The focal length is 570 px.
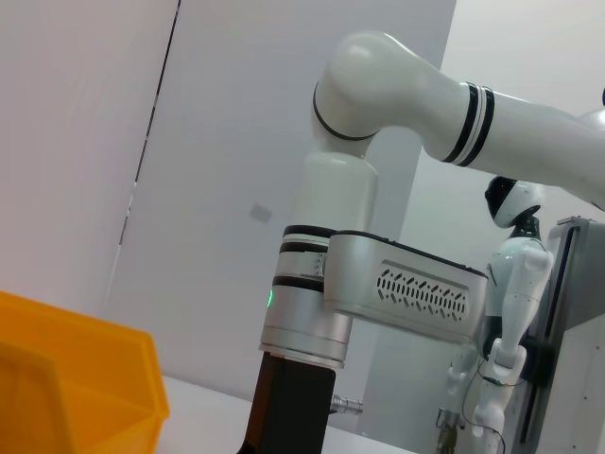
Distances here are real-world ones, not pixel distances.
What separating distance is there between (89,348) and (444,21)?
24.73 inches

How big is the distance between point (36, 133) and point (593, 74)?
213.8cm

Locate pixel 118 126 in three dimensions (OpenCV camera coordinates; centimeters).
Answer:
(-24.2, -14.0, 78.9)

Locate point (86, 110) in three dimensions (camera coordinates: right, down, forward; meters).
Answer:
(-0.258, -0.147, 0.715)

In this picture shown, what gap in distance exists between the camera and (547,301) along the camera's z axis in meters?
1.853

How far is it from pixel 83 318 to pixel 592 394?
173.3 centimetres

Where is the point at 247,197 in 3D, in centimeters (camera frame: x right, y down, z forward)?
(-7.1, -4.7, 83.4)

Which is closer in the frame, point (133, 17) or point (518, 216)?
point (133, 17)

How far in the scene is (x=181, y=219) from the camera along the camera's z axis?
84.6cm

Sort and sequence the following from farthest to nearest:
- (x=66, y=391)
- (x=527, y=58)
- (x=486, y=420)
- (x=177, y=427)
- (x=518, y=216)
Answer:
(x=527, y=58) → (x=518, y=216) → (x=486, y=420) → (x=177, y=427) → (x=66, y=391)

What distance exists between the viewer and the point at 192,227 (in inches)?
33.18

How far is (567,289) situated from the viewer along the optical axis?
5.954 ft

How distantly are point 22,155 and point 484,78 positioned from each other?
1978mm

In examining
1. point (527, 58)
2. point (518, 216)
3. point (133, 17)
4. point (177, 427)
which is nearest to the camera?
point (177, 427)

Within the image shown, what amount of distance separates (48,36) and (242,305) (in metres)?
0.418

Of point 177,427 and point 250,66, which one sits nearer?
point 177,427

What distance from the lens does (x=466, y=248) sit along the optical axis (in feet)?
7.402

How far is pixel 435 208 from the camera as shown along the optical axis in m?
2.285

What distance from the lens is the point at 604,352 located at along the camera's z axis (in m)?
1.785

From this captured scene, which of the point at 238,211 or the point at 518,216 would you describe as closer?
the point at 238,211

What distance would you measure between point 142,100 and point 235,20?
0.181 m

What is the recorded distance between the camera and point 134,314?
847 millimetres

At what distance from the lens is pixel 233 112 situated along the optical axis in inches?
33.25
